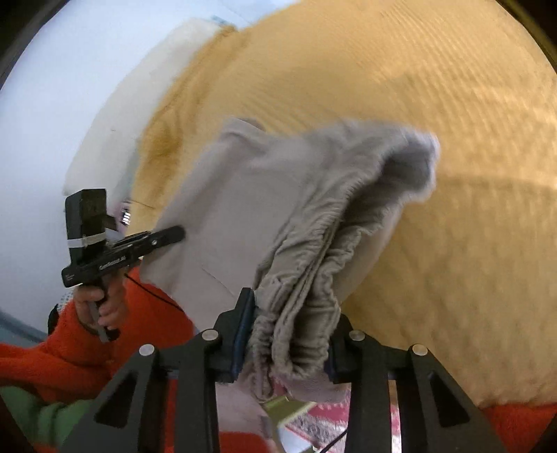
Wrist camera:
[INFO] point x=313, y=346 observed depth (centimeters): 8
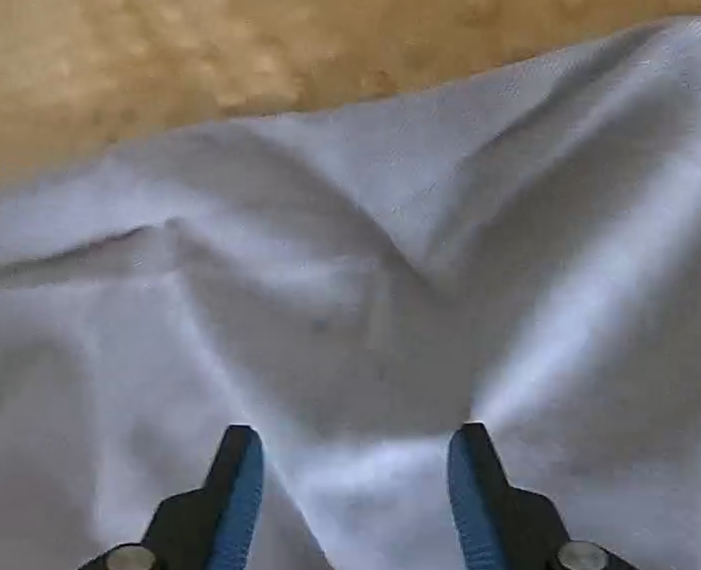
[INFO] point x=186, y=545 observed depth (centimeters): 9
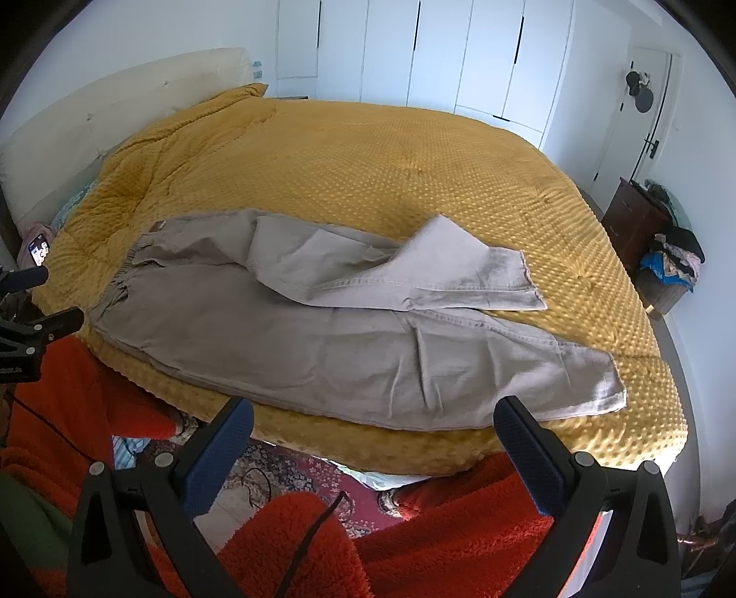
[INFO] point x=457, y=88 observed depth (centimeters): 186
